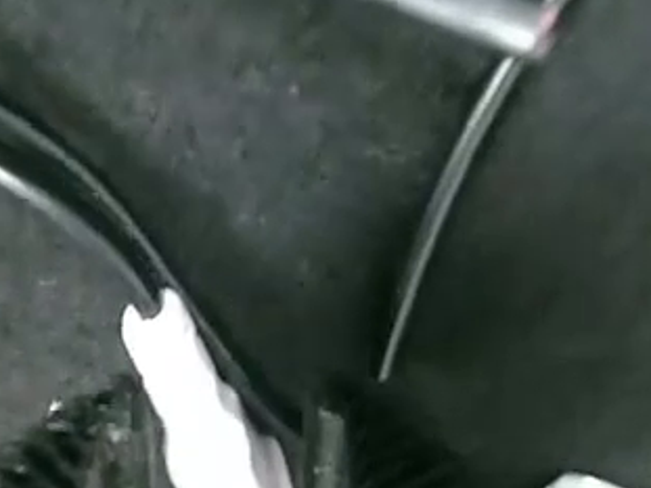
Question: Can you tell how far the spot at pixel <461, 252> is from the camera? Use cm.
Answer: 11.9cm or so.

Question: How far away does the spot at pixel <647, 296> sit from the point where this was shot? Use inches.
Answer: Its depth is about 4.8in.

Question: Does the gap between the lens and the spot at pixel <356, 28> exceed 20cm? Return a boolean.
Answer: false

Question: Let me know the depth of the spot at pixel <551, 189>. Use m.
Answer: Maybe 0.114m.

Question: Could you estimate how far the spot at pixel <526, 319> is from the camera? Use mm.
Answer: 124mm, roughly.

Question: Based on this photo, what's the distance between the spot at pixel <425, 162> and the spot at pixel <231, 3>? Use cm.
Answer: Around 2.9cm.

